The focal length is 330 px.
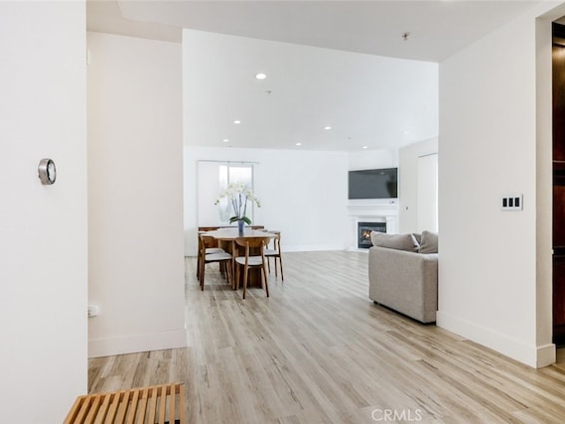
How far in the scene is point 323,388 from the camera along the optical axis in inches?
77.9

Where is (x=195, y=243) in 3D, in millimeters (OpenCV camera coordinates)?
(-2123, 769, 7951)

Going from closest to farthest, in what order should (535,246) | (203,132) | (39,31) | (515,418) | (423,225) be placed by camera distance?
(39,31)
(515,418)
(535,246)
(203,132)
(423,225)

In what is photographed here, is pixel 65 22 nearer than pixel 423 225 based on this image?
Yes

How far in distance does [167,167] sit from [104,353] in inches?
58.2

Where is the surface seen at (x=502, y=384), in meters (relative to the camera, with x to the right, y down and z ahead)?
(1.33, 1.05, 2.05)

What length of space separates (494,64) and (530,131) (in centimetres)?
63

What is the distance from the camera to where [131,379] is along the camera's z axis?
2.07 meters

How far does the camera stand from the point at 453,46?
9.11ft

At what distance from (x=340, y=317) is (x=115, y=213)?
2.27 m

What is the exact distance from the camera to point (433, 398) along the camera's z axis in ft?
6.22

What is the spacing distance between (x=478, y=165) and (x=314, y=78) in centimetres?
208

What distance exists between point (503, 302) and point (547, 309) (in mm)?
248

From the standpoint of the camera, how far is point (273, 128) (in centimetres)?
631

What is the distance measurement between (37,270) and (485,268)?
2879mm

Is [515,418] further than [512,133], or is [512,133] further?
[512,133]

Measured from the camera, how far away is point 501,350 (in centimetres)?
249

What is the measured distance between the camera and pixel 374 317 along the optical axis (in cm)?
332

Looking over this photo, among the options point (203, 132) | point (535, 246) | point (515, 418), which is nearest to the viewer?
point (515, 418)

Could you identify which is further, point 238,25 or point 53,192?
point 238,25

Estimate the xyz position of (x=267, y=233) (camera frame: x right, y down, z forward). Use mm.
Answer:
(-223, 319, 4831)

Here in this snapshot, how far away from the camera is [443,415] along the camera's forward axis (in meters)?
1.74

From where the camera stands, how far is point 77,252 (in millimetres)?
1343
